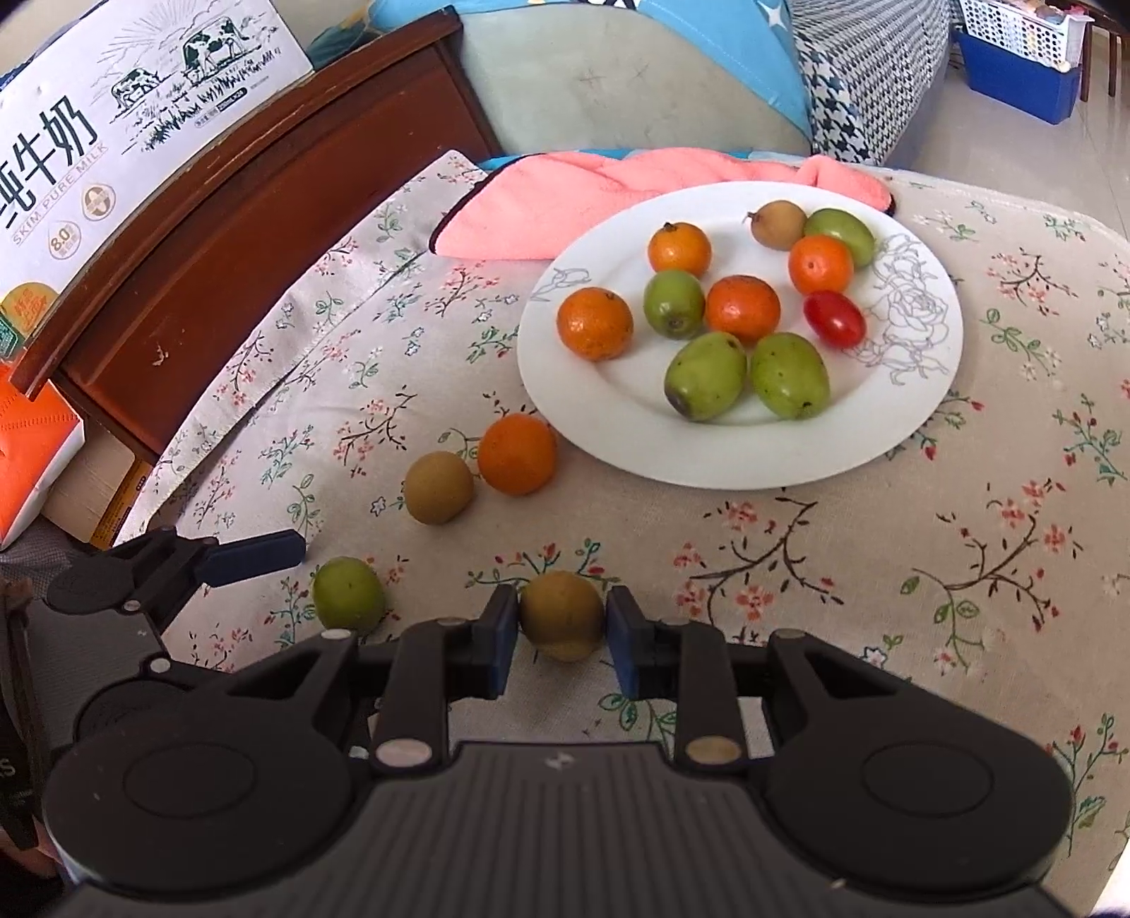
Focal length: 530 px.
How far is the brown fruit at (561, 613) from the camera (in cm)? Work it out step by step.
True size ≈ 2.5 cm
Edges: (561, 570), (561, 661)
Size in pixels = 661 - 570 = 91 px
Depth = focal length * true size / size in pixels = 530 * 2.5 / 91 = 14.6 cm
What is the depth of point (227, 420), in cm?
33.5
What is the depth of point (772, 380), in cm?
16.8
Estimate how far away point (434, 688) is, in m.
0.072
